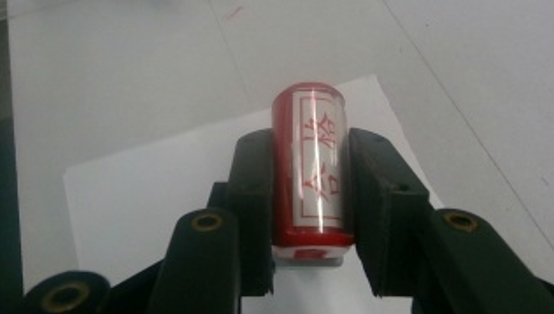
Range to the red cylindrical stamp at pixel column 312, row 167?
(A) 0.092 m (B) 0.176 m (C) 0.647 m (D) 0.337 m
(A) 0.092 m
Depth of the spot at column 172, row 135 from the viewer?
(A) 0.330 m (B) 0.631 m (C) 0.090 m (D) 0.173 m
(D) 0.173 m
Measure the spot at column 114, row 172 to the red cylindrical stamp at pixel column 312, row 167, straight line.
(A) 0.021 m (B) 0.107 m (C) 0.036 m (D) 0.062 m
(B) 0.107 m
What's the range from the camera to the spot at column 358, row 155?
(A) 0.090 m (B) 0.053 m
(A) 0.090 m
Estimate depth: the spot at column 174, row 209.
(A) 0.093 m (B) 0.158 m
(B) 0.158 m
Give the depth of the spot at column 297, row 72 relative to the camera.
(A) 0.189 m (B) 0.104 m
(A) 0.189 m
